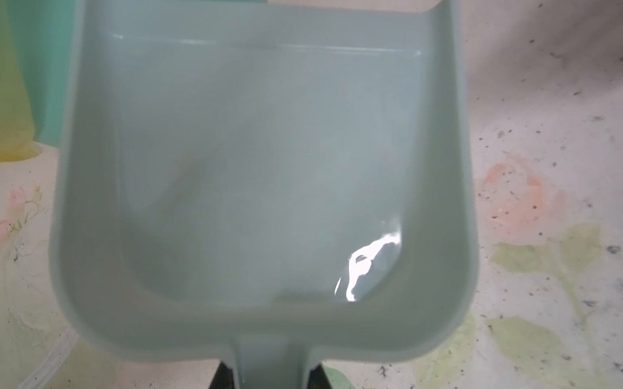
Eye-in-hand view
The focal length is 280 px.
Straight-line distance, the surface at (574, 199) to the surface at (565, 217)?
0.4 inches
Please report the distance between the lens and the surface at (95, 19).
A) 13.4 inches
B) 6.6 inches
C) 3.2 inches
C)
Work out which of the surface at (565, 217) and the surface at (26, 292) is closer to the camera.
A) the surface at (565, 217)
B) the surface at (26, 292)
A)
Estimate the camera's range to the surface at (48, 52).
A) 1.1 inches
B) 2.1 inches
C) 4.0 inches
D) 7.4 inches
C)
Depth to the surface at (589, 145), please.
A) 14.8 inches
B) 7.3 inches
B)
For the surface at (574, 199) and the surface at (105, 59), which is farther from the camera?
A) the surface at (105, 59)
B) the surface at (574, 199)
B)
